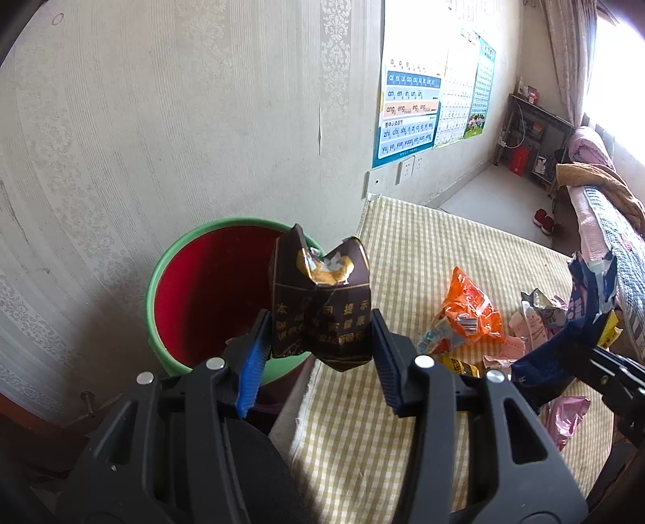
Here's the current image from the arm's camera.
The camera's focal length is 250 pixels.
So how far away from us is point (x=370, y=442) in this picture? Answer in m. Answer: 0.178
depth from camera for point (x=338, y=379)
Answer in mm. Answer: 227
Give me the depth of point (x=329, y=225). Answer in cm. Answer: 69.2
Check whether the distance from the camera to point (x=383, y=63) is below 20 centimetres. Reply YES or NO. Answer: NO
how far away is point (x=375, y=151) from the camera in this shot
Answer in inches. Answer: 25.3
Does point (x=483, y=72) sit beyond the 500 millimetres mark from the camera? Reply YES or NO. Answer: YES
